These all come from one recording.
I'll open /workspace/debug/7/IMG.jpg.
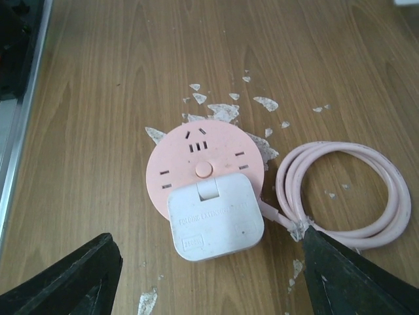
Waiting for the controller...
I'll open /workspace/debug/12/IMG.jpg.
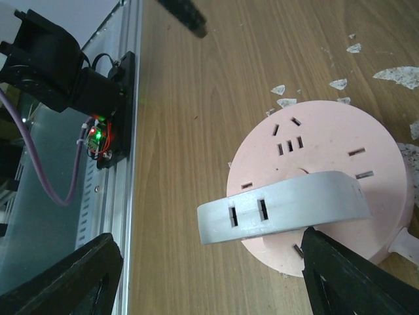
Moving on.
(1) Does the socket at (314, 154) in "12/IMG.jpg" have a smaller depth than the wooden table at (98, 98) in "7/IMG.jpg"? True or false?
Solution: True
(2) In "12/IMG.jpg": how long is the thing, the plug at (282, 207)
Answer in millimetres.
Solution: 63
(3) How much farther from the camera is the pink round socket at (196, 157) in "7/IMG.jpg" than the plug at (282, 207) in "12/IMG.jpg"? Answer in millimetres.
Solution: 135
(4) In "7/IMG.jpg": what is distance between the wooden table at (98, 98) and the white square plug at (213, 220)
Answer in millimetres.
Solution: 209
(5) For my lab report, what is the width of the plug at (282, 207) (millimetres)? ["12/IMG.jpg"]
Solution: 16
